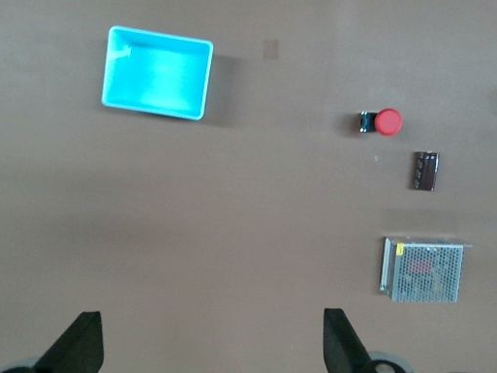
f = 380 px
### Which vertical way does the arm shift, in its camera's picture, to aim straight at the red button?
up

